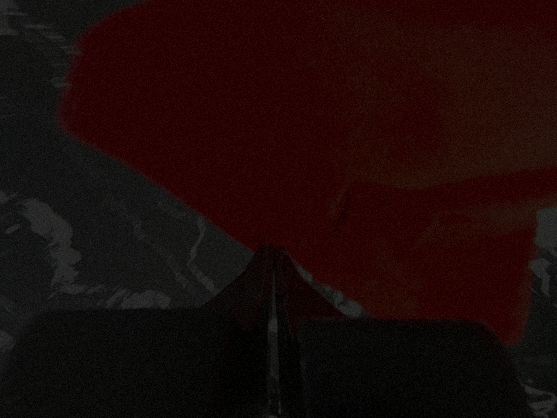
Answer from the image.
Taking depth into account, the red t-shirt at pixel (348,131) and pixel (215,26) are 6.3 cm apart.
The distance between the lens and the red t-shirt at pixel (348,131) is 13.7 cm.
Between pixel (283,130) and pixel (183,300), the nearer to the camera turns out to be pixel (283,130).
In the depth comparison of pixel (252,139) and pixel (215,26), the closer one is pixel (215,26).
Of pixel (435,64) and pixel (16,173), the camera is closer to pixel (435,64).
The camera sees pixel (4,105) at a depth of 14.4 cm.
